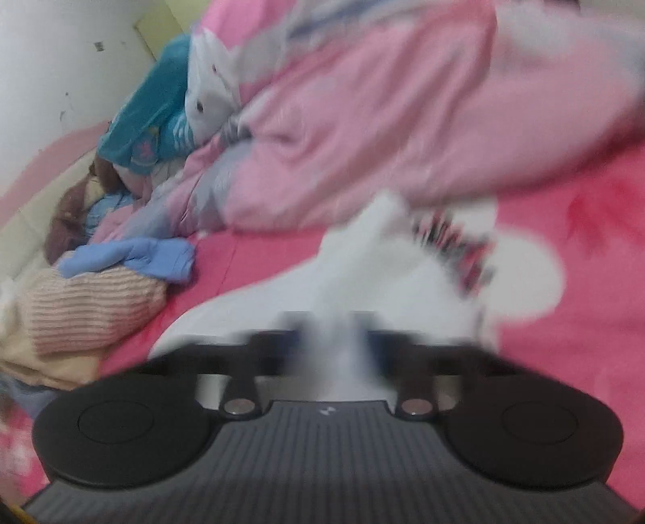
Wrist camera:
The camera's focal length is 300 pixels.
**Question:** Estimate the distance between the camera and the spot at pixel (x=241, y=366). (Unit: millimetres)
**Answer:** Approx. 76 millimetres.

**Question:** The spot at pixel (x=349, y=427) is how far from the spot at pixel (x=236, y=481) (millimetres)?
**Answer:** Approx. 26 millimetres.

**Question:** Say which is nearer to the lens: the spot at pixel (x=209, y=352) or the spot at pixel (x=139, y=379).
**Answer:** The spot at pixel (x=139, y=379).

